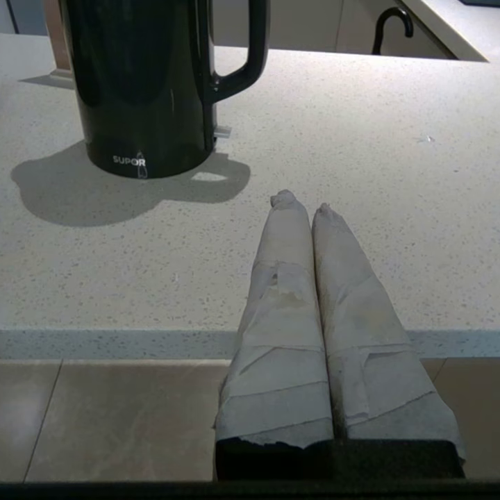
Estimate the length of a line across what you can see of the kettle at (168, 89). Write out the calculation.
Physical span ≈ 15.5 cm
Edge pixels: (76, 89), (244, 89)
Apparent span = 244 − 76 = 168 px
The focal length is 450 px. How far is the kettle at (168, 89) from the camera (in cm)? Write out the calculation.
Distance = focal length × physical span / apparent span = 450 × 15.5 / 168 = 41.5 cm
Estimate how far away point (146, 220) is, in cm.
38.9
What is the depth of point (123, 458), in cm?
108.5
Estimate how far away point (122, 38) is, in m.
0.367
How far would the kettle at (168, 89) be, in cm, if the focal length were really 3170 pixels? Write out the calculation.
Distance = focal length × physical span / apparent span = 3170 × 15.5 / 168 = 292.5 cm
